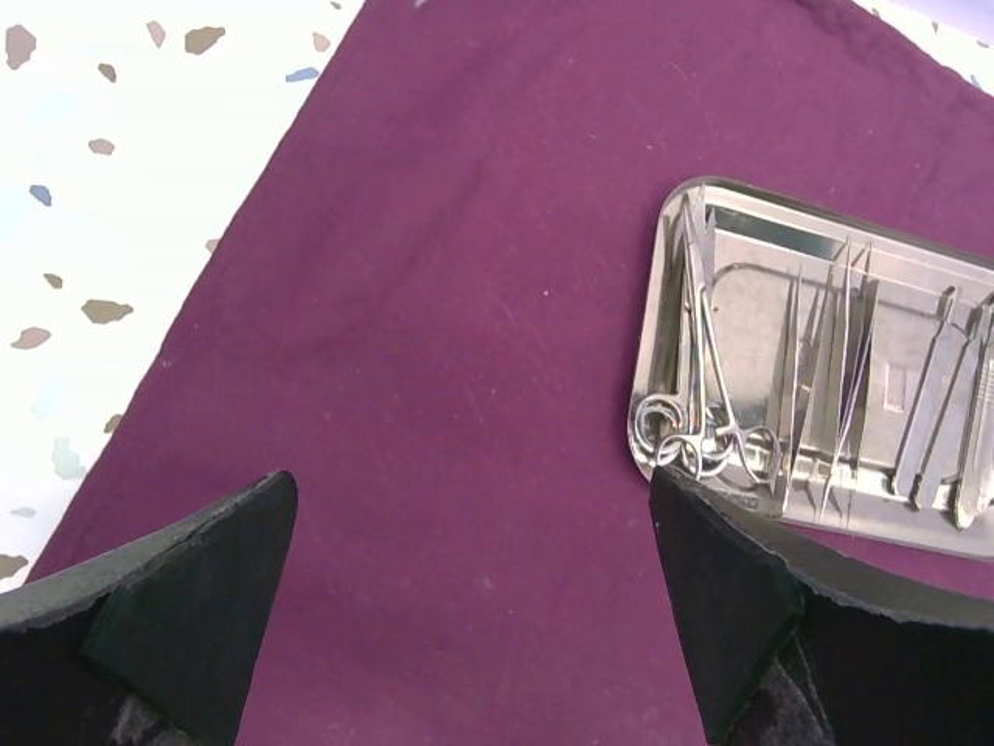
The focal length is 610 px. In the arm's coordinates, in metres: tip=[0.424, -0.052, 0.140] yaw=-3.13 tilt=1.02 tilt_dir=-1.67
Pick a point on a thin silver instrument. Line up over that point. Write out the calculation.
Thin silver instrument: at (923, 411)
Where the gripper would land: (431, 479)
Gap right in the picture ≈ 0.264 m
Gap up in the picture ≈ 0.038 m
Picture right, in the arm's axes = (cos(yaw), sin(yaw)) = (cos(-3.13), sin(-3.13)) = (-1.000, -0.012)
Picture up, in the arm's axes = (-sin(yaw), cos(yaw)) = (0.012, -1.000)
Move = gap right × picture right + gap up × picture up = 0.264 × (-1.000, -0.012) + 0.038 × (0.012, -1.000) = (-0.264, -0.041) m
New position = tip + move = (0.424, -0.052) + (-0.264, -0.041) = (0.160, -0.093) m
Length of the move = √((-0.264)² + (-0.041)²) = 0.267 m
Lined up to begin with (within 0.02 m)? 0.267 ≥ 0.02, so no
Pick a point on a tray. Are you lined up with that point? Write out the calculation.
Tray: at (771, 237)
Where the gripper would land: (431, 479)
Gap right in the picture ≈ 0.177 m
Gap up in the picture ≈ 0.128 m
Picture right, in the arm's axes = (cos(yaw), sin(yaw)) = (cos(-3.13), sin(-3.13)) = (-1.000, -0.012)
Picture up, in the arm's axes = (-sin(yaw), cos(yaw)) = (0.012, -1.000)
Move = gap right × picture right + gap up × picture up = 0.177 × (-1.000, -0.012) + 0.128 × (0.012, -1.000) = (-0.175, -0.130) m
New position = tip + move = (0.424, -0.052) + (-0.175, -0.130) = (0.249, -0.182) m
Length of the move = √((-0.175)² + (-0.130)²) = 0.218 m
Lined up (within 0.02 m)? 0.218 ≥ 0.02, so no
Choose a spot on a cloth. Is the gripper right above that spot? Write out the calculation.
Cloth: at (406, 330)
Where the gripper would land: (431, 479)
Gap right in the picture ≈ -0.013 m
Gap up in the picture ≈ 0.067 m
Picture right, in the arm's axes = (cos(yaw), sin(yaw)) = (cos(-3.13), sin(-3.13)) = (-1.000, -0.012)
Picture up, in the arm's axes = (-sin(yaw), cos(yaw)) = (0.012, -1.000)
Move = gap right × picture right + gap up × picture up = -0.013 × (-1.000, -0.012) + 0.067 × (0.012, -1.000) = (0.014, -0.067) m
New position = tip + move = (0.424, -0.052) + (0.014, -0.067) = (0.438, -0.119) m
Length of the move = √(0.014² + (-0.067)²) = 0.068 m
Lined up (within 0.02 m)? 0.068 ≥ 0.02, so no
